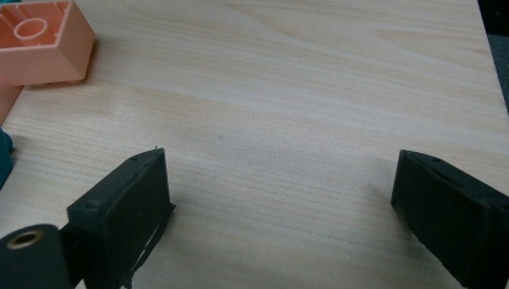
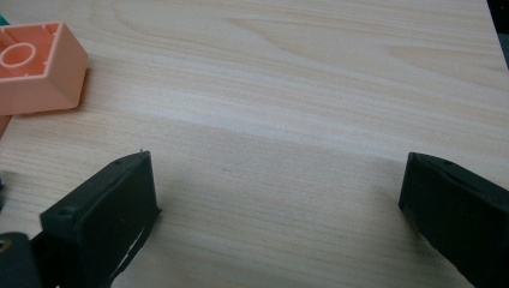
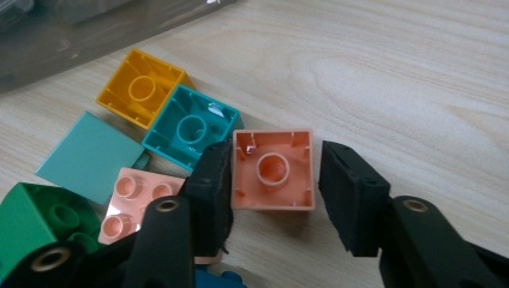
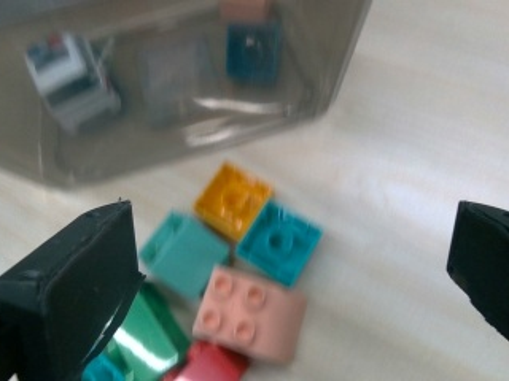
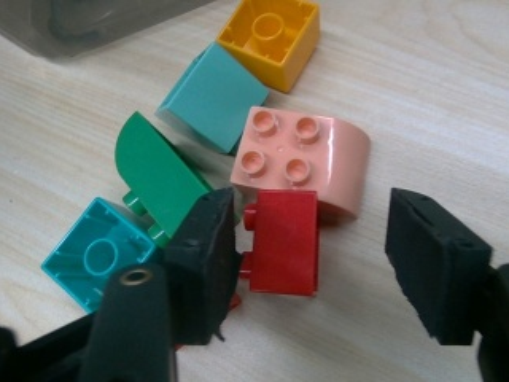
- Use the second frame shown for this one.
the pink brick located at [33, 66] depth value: 4.0 in
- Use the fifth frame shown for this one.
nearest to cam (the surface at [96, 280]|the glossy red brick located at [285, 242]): the glossy red brick located at [285, 242]
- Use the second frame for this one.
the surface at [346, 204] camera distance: 3.8 in
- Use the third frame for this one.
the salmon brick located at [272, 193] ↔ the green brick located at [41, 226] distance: 3.5 in
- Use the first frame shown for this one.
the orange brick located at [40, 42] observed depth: 4.5 in
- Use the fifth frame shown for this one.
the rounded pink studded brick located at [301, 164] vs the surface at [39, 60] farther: the surface at [39, 60]
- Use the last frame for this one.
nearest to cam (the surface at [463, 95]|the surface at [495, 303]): the surface at [495, 303]
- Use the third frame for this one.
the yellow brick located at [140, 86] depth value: 4.9 in
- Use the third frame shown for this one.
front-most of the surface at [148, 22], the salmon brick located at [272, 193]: the salmon brick located at [272, 193]
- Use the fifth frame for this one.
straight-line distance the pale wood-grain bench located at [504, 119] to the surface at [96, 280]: 6.8 in
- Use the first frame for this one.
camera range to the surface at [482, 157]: 4.3 in
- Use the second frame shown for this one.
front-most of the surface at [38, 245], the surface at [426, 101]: the surface at [38, 245]
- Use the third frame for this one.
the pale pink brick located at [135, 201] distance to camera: 4.2 in
